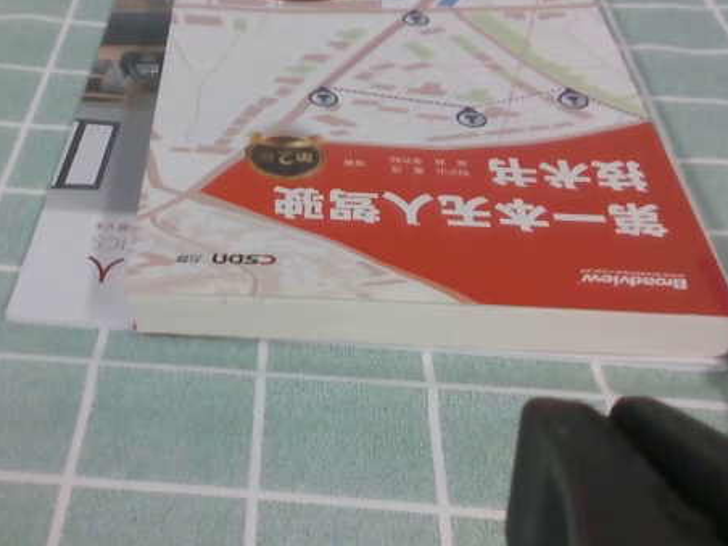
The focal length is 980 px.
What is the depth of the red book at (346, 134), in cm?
34.6
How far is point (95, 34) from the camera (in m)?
0.453
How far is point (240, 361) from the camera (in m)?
0.300
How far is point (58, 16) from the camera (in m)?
0.467
